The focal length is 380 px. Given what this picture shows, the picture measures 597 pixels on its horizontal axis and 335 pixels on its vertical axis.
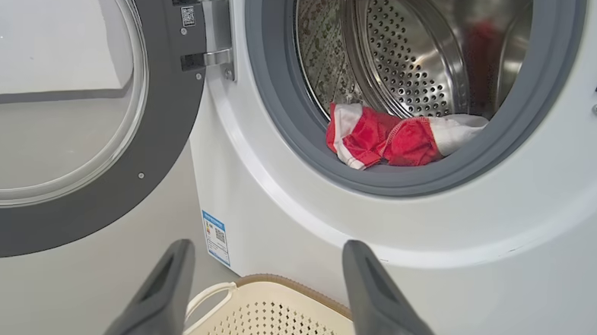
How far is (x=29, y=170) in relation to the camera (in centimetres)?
40.0

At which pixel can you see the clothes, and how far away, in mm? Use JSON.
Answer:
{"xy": [394, 137], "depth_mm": 468}

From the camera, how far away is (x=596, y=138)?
295 millimetres

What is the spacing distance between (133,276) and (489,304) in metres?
0.634

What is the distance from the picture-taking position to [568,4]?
0.282m

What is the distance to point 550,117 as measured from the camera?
311mm

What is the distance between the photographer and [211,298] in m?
0.553

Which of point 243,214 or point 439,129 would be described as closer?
point 439,129

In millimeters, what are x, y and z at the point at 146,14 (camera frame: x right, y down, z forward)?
(-169, -168, 418)

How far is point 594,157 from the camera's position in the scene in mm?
298

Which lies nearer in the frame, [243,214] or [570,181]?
[570,181]

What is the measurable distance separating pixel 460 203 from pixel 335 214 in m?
0.156

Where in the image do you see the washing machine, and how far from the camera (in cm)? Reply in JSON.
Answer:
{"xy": [529, 282], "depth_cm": 34.0}

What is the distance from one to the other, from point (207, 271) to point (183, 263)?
2.269 feet

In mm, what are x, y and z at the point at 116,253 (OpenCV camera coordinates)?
(-402, 186, 768)

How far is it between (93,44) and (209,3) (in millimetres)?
148

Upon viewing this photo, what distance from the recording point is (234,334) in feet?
1.767

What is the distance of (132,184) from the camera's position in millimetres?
478
